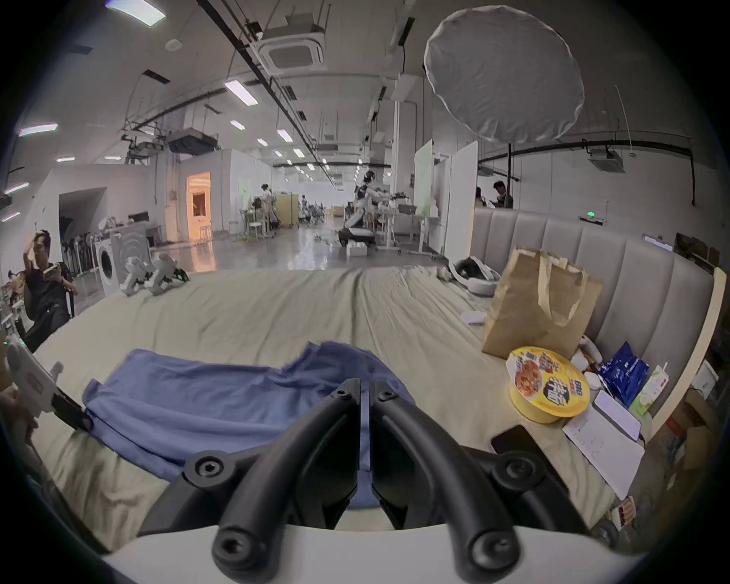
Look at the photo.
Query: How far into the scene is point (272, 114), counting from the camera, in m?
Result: About 4.870 meters
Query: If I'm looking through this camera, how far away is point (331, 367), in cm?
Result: About 35.4 centimeters
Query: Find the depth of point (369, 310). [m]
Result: About 0.631 meters
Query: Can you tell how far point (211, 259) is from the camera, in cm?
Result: About 344.7 centimeters
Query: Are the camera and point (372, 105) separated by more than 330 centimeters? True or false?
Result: True
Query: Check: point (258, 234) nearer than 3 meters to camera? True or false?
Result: False
